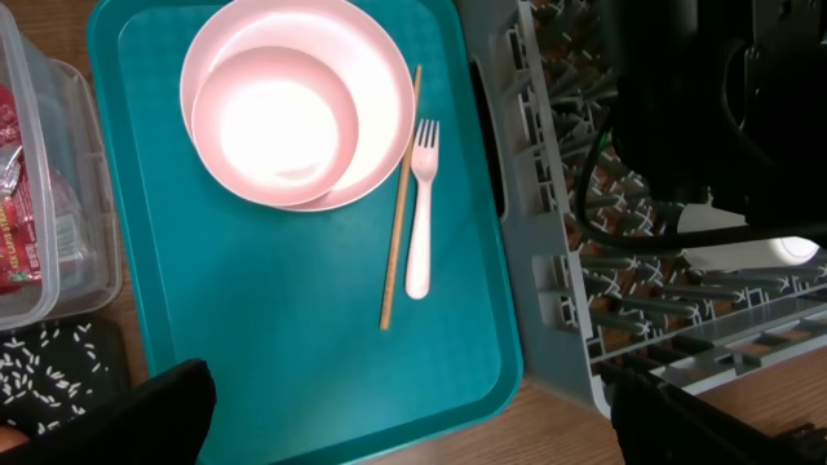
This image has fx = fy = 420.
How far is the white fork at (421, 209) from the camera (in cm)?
38.2
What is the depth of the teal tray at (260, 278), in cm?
34.4
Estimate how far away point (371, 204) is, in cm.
37.2
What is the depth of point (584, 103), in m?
0.41
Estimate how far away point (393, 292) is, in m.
0.37
